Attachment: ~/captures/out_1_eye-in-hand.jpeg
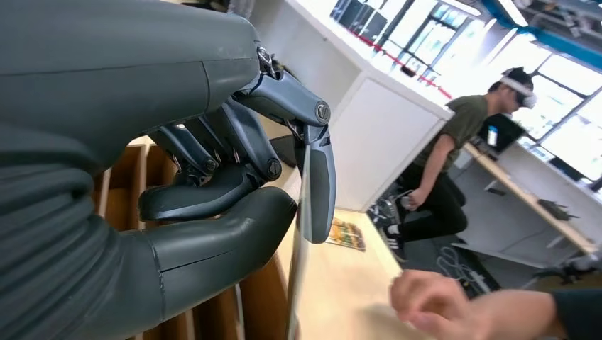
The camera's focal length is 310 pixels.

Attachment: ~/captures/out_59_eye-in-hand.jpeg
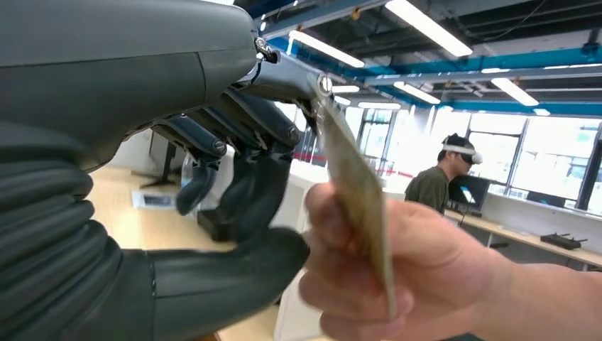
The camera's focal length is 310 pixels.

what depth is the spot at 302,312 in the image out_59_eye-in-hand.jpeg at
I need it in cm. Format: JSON {"value_cm": 43.7}
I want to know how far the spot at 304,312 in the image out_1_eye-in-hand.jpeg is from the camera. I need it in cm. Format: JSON {"value_cm": 34.6}
